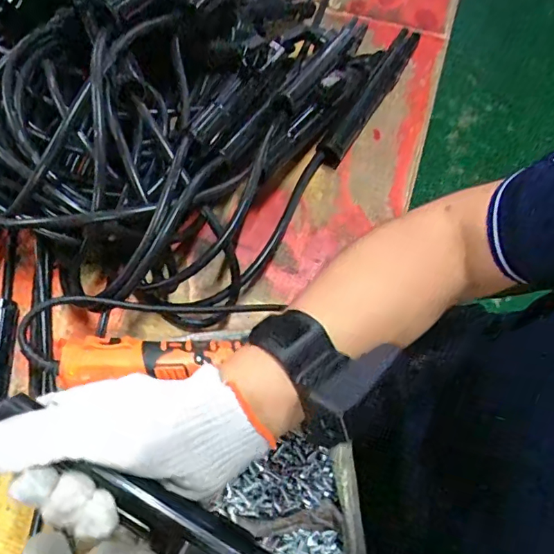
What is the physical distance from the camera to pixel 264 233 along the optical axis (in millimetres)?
512

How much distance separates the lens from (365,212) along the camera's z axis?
0.525m

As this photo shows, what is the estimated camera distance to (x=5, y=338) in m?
0.423

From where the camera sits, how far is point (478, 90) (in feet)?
1.805

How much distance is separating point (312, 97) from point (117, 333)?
11.91 inches

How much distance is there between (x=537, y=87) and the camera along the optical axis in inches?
21.36

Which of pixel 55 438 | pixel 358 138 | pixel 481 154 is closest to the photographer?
pixel 55 438

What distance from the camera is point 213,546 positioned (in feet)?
0.775

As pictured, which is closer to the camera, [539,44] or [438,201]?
[438,201]

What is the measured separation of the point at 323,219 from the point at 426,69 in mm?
239

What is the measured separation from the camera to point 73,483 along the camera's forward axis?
0.726 ft

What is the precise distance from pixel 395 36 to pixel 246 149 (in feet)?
0.938

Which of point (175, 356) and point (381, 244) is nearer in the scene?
point (381, 244)

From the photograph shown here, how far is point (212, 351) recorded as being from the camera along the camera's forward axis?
36.4cm

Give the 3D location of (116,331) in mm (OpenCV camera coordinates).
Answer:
(-159, 54, 460)

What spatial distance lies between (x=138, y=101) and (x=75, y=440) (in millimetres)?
291

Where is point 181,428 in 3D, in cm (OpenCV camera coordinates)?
(-5.0, 7.9, 24.0)

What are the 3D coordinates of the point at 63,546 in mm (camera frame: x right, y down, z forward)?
(-108, 136, 224)

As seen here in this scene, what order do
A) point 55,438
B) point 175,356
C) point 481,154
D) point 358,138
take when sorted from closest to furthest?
point 55,438 → point 175,356 → point 358,138 → point 481,154

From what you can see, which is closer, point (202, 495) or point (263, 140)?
point (202, 495)

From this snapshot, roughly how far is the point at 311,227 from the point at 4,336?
1.051 ft

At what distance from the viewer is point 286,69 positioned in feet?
1.805

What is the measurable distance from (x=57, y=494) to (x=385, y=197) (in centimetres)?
43.1
